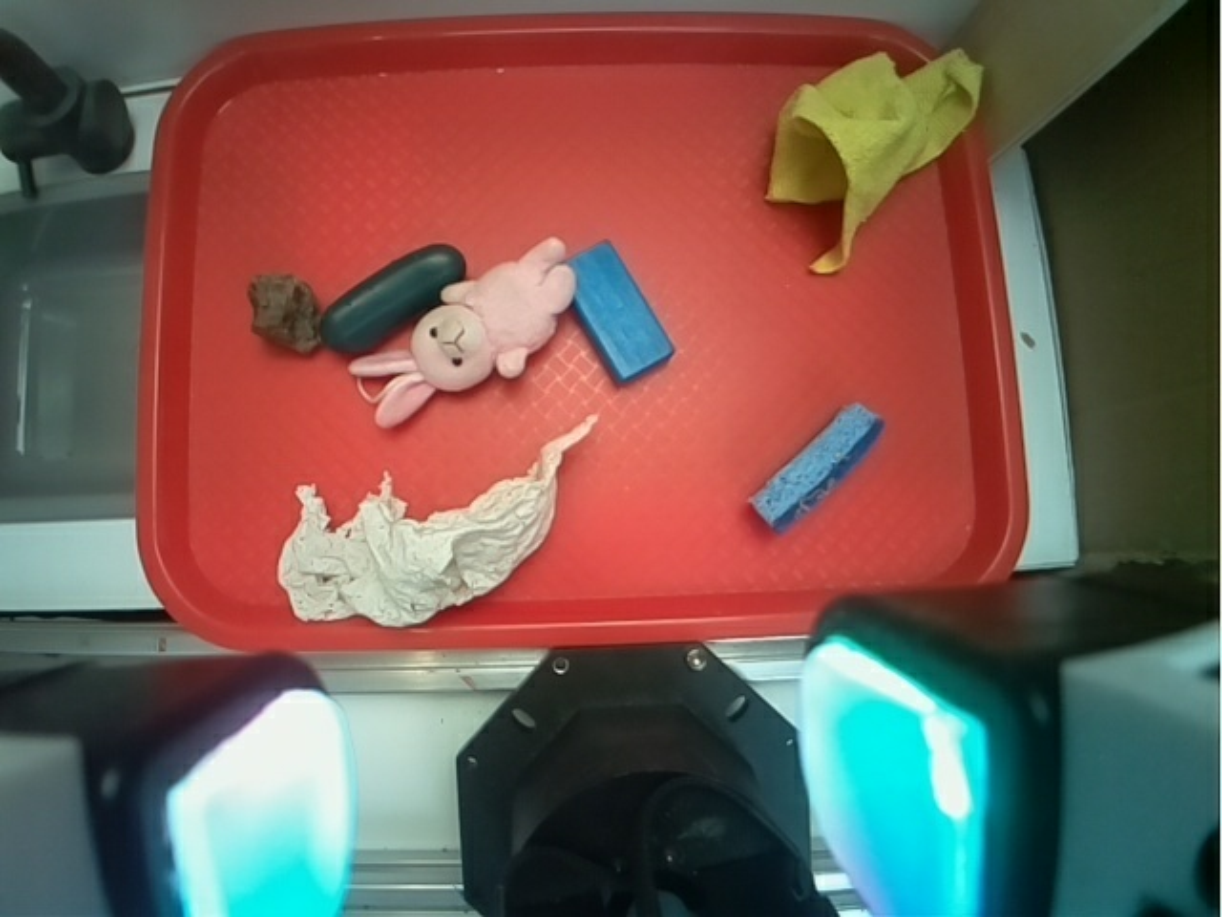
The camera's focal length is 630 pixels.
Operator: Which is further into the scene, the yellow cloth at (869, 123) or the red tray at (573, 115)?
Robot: the red tray
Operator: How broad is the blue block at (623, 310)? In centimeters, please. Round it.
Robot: 3 cm
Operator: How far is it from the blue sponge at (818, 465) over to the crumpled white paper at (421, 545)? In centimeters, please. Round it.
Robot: 17 cm
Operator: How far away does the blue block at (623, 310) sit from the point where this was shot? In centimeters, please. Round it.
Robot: 29 cm
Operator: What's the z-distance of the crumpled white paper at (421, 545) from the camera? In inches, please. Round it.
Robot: 11 in
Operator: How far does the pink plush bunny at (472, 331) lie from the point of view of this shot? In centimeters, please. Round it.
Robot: 28 cm
